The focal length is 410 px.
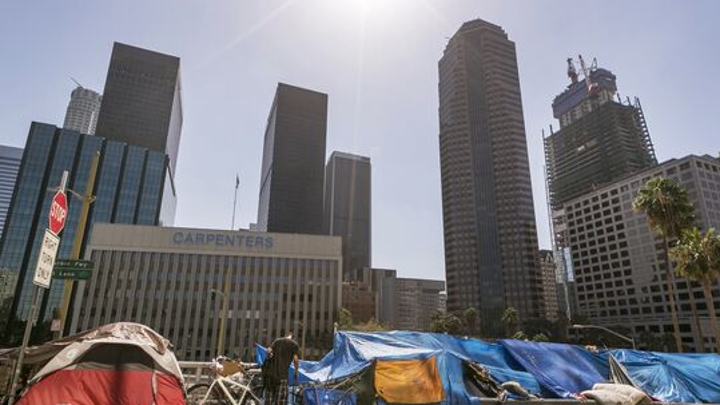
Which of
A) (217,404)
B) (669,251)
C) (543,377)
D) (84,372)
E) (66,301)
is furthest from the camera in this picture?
(669,251)

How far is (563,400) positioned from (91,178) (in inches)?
705

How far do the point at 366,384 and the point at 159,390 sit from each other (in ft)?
15.0

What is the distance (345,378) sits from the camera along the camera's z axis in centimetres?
1021

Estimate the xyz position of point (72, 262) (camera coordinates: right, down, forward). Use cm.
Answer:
(-938, 199, 1404)

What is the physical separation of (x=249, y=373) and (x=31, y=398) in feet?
16.2

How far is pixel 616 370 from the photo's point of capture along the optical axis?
14.5m

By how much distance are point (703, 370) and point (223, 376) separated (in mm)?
17738

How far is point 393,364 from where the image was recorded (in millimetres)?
10322

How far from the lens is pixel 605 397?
1202 centimetres

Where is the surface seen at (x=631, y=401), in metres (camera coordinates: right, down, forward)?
(8.26, 6.06, 12.05)

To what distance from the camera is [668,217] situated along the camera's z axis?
44652 mm

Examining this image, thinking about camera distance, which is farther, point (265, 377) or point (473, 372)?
point (473, 372)

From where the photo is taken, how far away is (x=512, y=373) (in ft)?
41.8

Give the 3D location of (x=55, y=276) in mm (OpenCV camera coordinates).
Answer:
(-9637, 2353, 13627)

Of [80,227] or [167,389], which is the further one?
[80,227]

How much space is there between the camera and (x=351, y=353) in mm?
12039

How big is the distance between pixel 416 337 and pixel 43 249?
33.5 feet

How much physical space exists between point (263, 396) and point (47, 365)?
439cm

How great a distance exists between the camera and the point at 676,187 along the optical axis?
45443 mm

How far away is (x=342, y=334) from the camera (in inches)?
511

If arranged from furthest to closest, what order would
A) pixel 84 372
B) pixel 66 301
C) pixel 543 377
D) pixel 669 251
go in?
1. pixel 669 251
2. pixel 66 301
3. pixel 543 377
4. pixel 84 372

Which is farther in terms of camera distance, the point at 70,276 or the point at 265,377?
the point at 70,276
